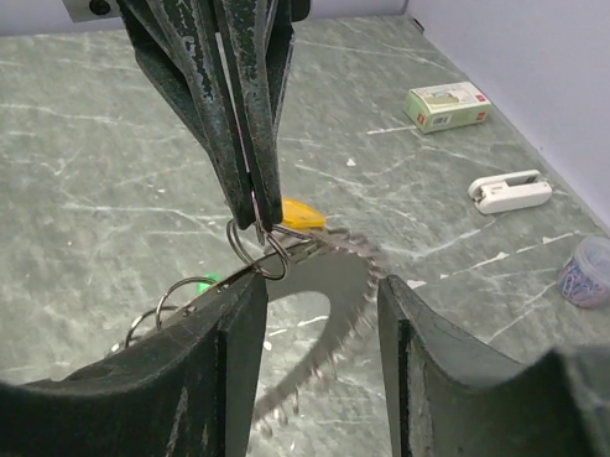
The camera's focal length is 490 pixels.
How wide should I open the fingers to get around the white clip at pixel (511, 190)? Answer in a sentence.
To grasp the white clip at pixel (511, 190), the gripper must open about 46 millimeters.
